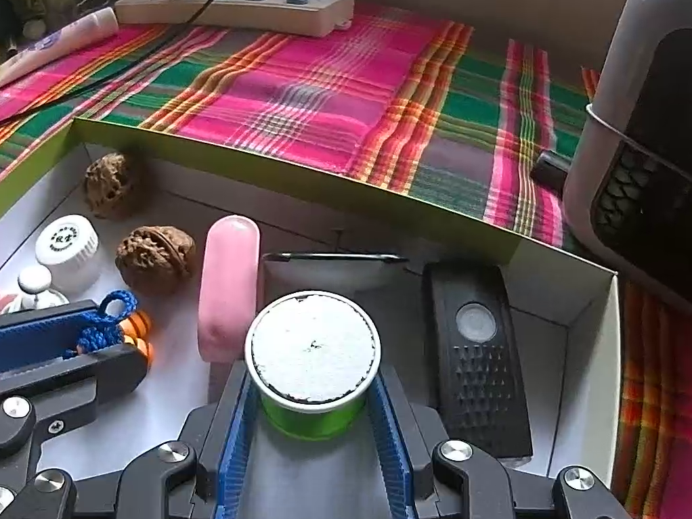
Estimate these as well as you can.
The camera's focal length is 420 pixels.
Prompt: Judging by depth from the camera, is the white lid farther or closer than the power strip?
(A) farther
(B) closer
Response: (B) closer

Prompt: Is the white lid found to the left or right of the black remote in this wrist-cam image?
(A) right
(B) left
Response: (B) left

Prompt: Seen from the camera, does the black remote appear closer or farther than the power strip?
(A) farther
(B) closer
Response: (B) closer

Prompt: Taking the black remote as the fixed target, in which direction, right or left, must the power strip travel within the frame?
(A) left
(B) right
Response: (B) right

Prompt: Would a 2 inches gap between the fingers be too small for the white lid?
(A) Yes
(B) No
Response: (B) No

